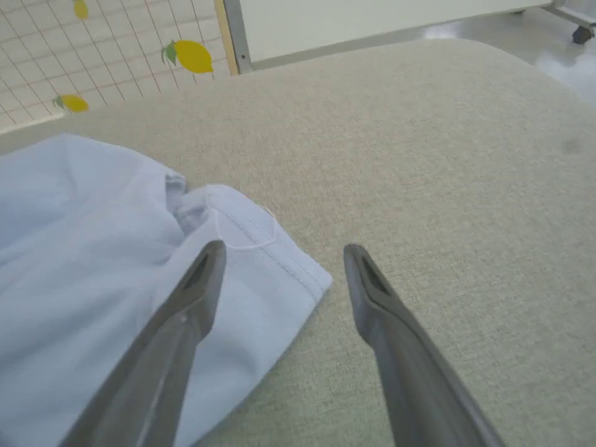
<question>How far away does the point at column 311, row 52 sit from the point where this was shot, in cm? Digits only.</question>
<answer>102</answer>
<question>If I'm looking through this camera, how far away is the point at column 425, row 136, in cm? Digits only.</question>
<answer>26</answer>
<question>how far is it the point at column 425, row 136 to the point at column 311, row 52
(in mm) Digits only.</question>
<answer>913</answer>
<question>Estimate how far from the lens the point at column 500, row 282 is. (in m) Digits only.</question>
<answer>0.18</answer>
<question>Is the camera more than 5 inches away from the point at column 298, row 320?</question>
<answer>Yes</answer>
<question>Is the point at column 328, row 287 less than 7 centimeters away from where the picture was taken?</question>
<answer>No</answer>
